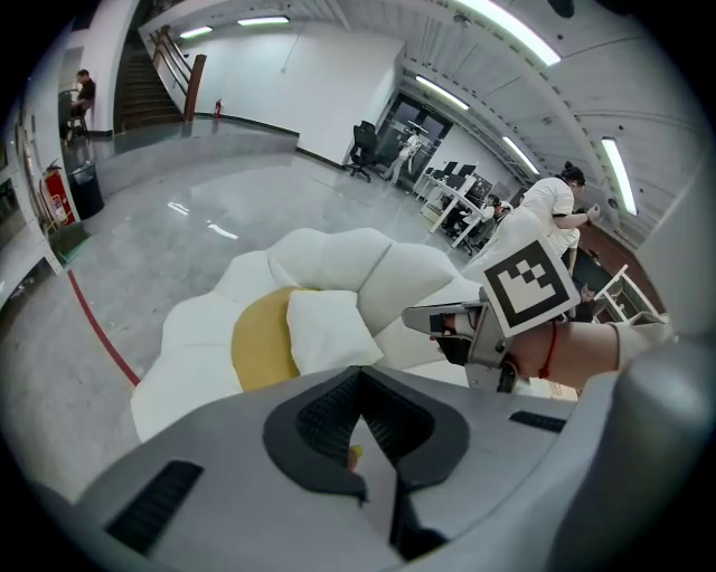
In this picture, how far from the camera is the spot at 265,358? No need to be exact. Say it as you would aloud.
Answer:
Thirteen inches.
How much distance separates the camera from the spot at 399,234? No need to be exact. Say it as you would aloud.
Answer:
Seventy-three inches.
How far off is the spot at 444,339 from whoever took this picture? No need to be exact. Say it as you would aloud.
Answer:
Eight inches.
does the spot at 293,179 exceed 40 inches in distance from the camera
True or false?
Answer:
True.
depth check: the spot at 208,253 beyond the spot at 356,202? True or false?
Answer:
False.
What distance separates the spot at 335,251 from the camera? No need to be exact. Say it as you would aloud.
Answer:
Twenty-one inches.
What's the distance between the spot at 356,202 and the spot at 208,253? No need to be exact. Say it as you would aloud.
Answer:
Sixty-seven inches.
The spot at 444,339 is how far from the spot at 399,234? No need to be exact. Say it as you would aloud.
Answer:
Seventy-two inches.
